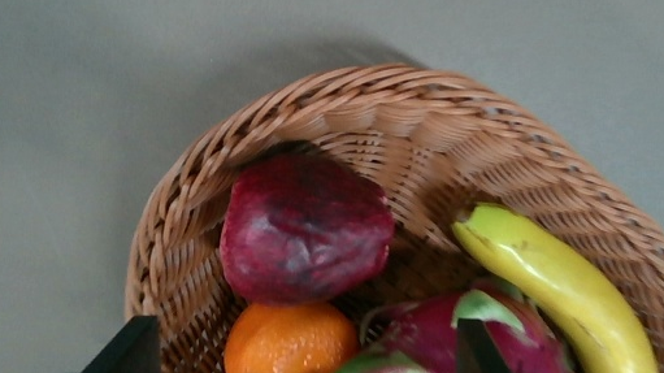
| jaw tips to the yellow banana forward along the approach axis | 10.1 cm. |
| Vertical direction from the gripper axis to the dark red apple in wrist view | Up. |
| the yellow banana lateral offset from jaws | Right: 10.3 cm. |
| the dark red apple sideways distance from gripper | Left: 0.3 cm. |
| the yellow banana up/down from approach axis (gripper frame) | Up: 0.5 cm. |
